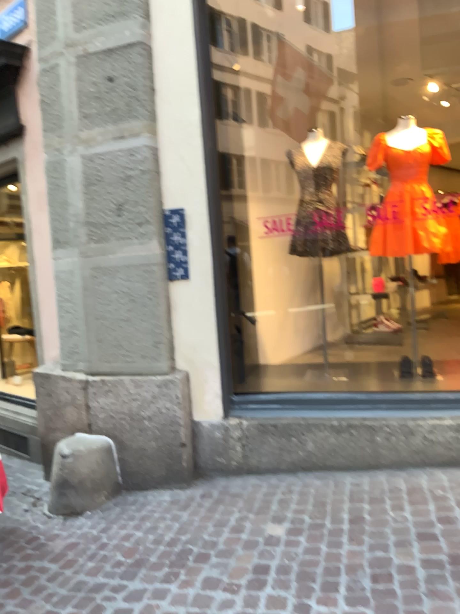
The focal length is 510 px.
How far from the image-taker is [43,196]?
3.79 m

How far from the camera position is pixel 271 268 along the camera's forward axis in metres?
4.48

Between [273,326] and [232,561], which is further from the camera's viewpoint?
[273,326]

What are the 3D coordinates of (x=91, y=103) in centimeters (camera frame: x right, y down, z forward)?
(-88, -127, 324)

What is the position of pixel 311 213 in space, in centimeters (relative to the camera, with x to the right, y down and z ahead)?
(55, -63, 352)

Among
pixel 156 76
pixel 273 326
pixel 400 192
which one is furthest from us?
pixel 273 326

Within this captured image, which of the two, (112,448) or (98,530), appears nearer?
(98,530)

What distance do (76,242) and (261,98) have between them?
6.88 ft

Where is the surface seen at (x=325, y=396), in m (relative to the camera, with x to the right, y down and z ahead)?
(0.60, 0.57, 3.25)

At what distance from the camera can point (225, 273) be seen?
3342 millimetres

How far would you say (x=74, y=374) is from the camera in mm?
3498

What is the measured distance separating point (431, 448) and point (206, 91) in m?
2.58

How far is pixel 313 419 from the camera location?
10.4 ft

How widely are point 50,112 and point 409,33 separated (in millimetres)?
2686

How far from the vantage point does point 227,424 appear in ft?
10.8

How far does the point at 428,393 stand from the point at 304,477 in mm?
912

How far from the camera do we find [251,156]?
4250 mm

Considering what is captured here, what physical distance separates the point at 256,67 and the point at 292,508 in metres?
3.41

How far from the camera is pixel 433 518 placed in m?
2.49

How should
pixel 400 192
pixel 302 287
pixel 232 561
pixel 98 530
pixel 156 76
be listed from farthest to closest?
1. pixel 302 287
2. pixel 400 192
3. pixel 156 76
4. pixel 98 530
5. pixel 232 561

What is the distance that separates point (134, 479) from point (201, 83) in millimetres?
2552

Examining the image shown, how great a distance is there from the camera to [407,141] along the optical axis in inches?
132
